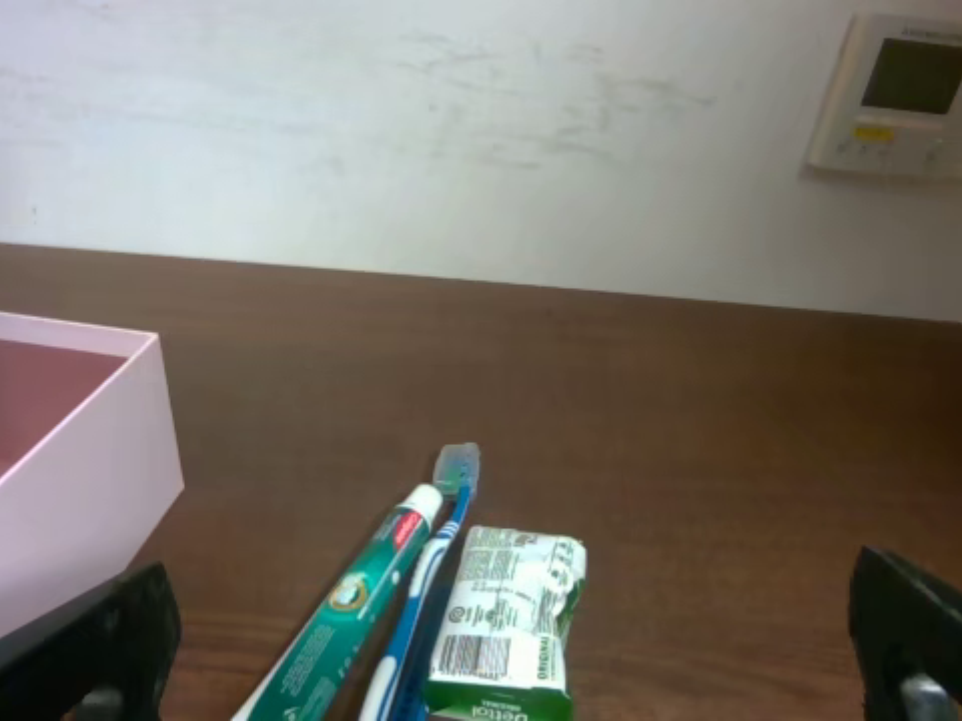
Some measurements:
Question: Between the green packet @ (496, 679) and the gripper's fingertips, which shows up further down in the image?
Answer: The green packet @ (496, 679) is further down in the image.

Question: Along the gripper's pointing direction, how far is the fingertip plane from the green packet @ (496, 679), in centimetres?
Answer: Looks like 9.1 cm.

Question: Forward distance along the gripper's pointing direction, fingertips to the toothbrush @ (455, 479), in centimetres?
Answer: About 22.2 cm along the axis.

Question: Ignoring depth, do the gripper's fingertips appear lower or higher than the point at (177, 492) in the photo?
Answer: The gripper's fingertips are lower in the photo.

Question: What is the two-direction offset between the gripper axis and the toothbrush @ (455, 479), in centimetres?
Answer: Move 1.8 cm left and 13.5 cm down.

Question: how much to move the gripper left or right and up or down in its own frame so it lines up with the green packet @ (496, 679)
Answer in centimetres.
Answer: It's 0.3 cm right and 13.0 cm down.

